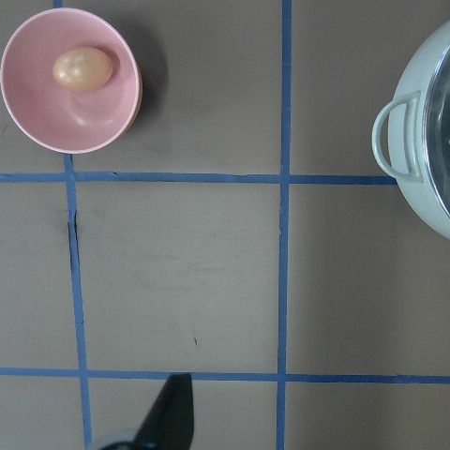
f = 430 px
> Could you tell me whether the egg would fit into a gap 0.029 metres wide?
no
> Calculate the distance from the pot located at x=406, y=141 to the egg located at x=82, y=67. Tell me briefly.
That's roughly 0.33 metres.
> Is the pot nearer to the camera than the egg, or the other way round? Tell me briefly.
The pot is nearer.
